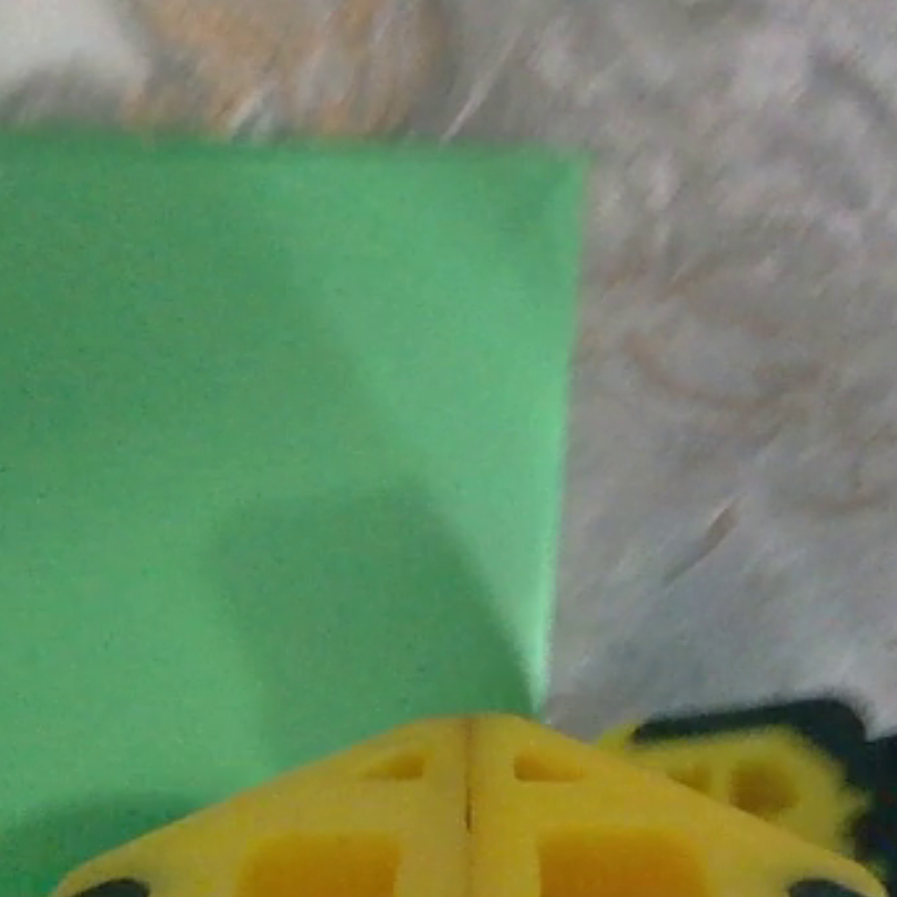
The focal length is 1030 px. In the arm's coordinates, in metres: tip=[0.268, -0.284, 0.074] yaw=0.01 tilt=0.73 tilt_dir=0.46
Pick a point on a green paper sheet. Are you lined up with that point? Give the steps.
Green paper sheet: at (205, 413)
Spot straight below the gripper: (198, 604)
Offset right in the picture: about 0.002 m
Offset up in the picture: about 0.026 m
Picture right, in the arm's axes = (cos(yaw), sin(yaw)) = (cos(0.01), sin(0.01)) = (1.000, 0.010)
Picture up, in the arm's axes = (-sin(yaw), cos(yaw)) = (-0.010, 1.000)
Move = offset right * picture right + offset up * picture up = 0.002 * (1.000, 0.010) + 0.026 * (-0.010, 1.000) = (0.002, 0.026) m
New position = tip + move = (0.268, -0.284) + (0.002, 0.026) = (0.270, -0.258) m
Length of the move = sqrt(0.002^2 + 0.026^2) = 0.026 m
Lined up (within 0.02 m)? 0.026 >= 0.02, so no
